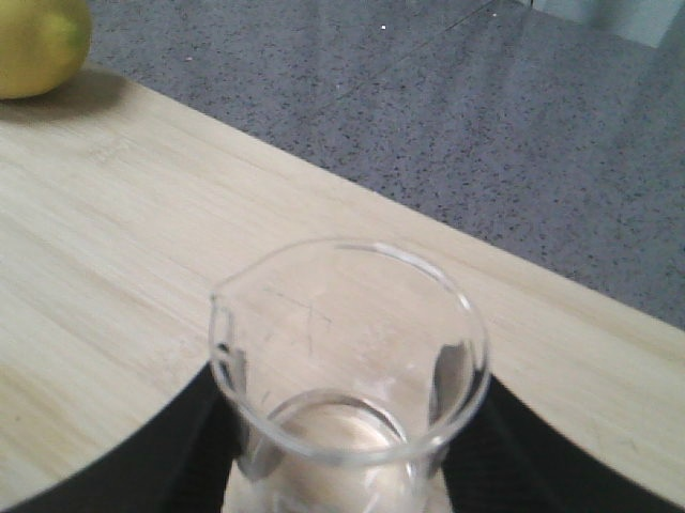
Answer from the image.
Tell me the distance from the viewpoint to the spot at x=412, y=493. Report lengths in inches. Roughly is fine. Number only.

5

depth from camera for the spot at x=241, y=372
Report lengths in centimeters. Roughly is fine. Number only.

11

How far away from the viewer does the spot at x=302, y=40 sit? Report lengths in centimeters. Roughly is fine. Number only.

36

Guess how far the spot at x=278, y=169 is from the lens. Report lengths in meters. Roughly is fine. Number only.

0.22

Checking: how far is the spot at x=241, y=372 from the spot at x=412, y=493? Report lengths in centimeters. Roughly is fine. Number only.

5

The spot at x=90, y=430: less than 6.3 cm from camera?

no

